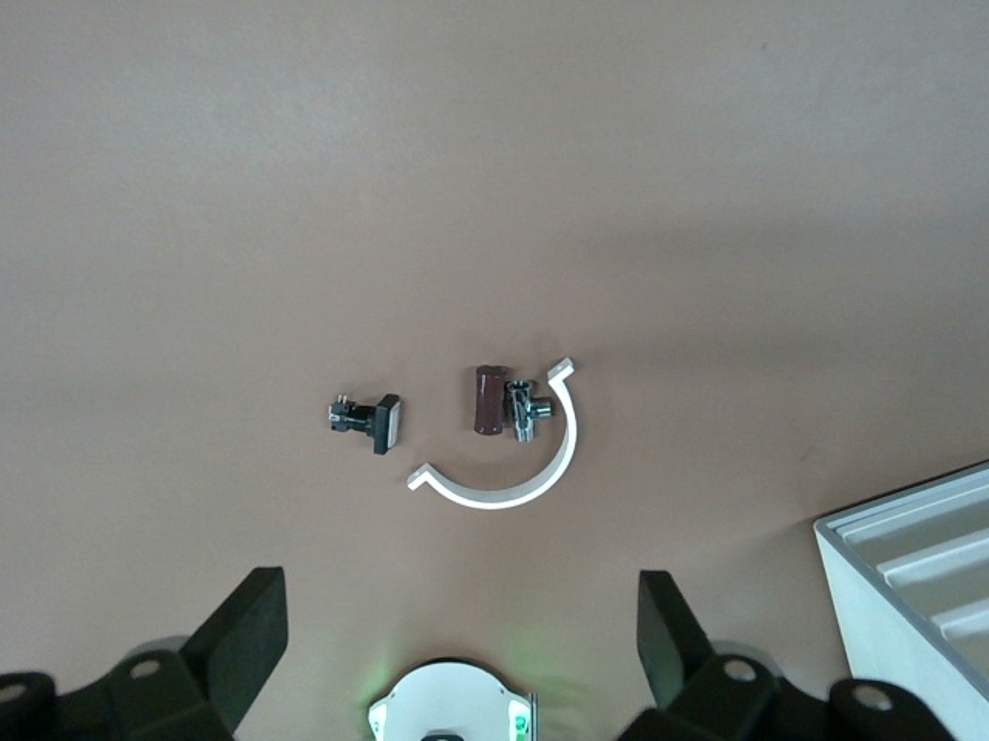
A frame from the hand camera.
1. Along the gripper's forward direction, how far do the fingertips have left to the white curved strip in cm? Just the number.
42.9
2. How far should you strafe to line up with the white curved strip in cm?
2.7 to the right
